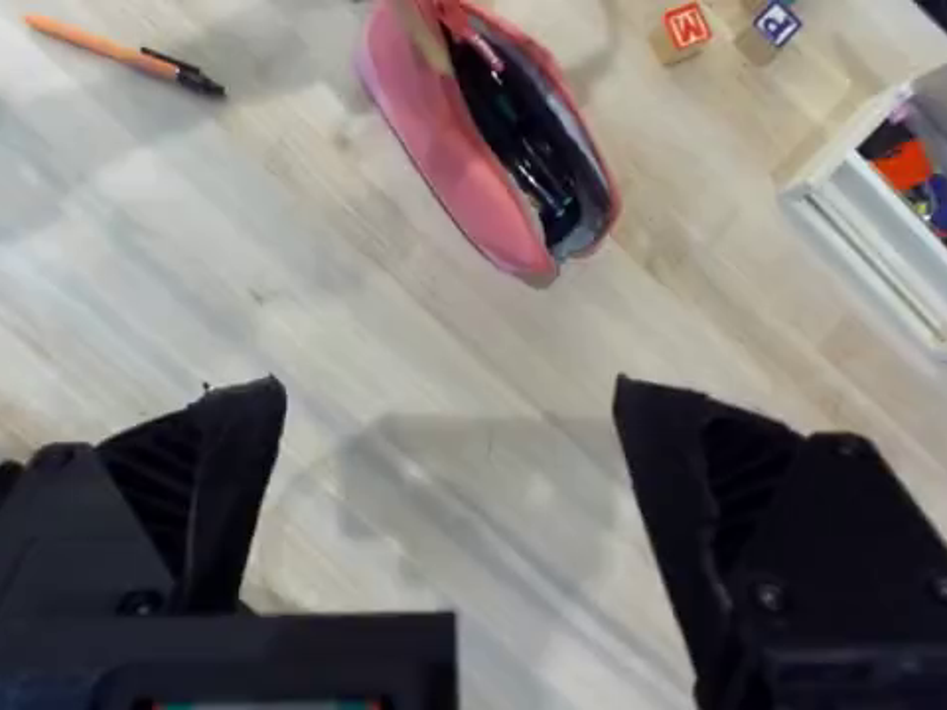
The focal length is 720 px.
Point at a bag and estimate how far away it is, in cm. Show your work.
Position in the image: (476, 166)
Edges: (418, 173), (561, 77)
Size in the image = √((561 - 418)² + (173 - 77)²) = 172 px
True size ≈ 12.0 cm
Depth = focal length × true size / size in the image = 720 × 12.0 / 172 = 50.2 cm
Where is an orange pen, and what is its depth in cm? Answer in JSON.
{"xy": [123, 54], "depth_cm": 51.5}
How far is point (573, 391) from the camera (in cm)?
54.4
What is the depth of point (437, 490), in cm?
53.2
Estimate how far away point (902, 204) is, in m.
0.529
